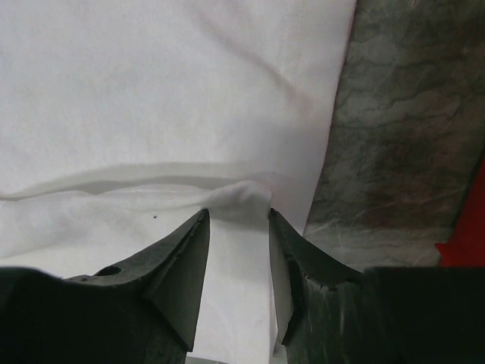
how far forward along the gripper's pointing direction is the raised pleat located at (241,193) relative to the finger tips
Approximately 10 millimeters.
